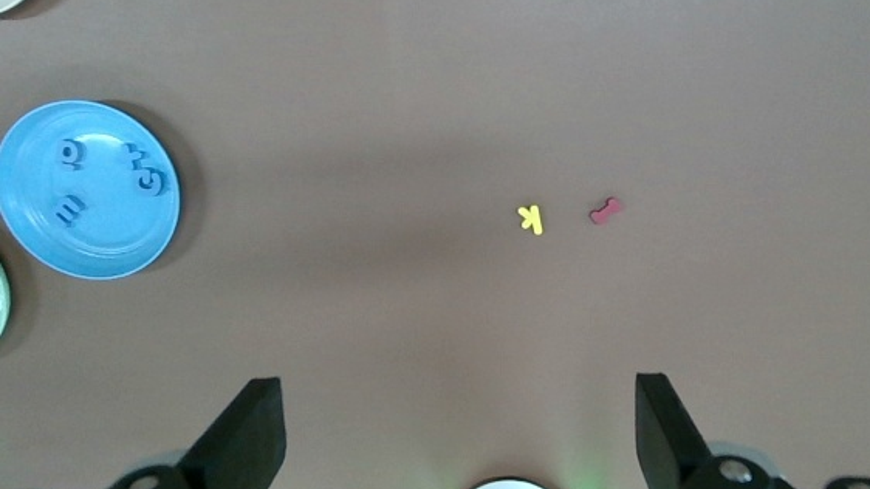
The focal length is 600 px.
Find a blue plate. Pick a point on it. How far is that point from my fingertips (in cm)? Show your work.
Where the fingertips would meet: pixel (459, 386), depth ≈ 16.4 cm
Blue plate: pixel (87, 180), depth ≈ 65.3 cm
Forward = object depth − fingertip depth = 65.3 − 16.4 = 48.9 cm
Right of the fingertips ≈ -44.2 cm
Down from the fingertips ≈ -4.6 cm
Distance = √(forward² + right² + down²) = √(48.9² + (-44.2)² + (-4.6)²) = 66.1 cm
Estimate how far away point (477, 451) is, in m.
0.723
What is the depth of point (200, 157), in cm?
65.3
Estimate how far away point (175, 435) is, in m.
0.727
